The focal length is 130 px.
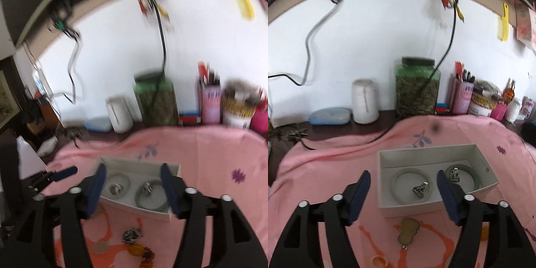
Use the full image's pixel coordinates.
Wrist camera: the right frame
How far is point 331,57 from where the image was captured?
0.881 ft

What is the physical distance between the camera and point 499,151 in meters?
0.256

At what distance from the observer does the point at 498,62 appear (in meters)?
0.328

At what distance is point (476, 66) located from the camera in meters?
0.344

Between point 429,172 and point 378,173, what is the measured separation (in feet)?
0.329

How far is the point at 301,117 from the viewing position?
0.351m

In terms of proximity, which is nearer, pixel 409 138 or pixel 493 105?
pixel 409 138

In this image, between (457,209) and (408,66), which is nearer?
(457,209)

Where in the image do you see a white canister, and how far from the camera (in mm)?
[364, 101], 304 mm

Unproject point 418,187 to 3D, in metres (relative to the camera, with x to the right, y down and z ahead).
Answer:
(0.026, 0.082, 0.178)

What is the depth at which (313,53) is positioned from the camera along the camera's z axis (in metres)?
0.241

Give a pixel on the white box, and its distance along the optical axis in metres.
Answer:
(435,154), 0.216 metres

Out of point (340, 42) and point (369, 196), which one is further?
point (340, 42)

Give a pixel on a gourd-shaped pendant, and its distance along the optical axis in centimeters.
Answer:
[409, 231], 13.6 centimeters

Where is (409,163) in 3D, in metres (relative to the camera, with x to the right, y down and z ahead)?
(0.013, 0.053, 0.222)

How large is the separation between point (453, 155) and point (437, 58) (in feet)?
0.934

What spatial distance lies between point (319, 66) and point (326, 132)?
199mm

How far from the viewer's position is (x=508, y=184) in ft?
0.590

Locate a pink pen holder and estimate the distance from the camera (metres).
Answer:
(463, 94), 0.343 metres

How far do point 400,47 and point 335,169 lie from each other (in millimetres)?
339

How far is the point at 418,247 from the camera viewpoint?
0.382 ft

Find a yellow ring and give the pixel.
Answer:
(380, 261)

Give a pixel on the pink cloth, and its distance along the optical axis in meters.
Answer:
(331, 165), 0.218 meters
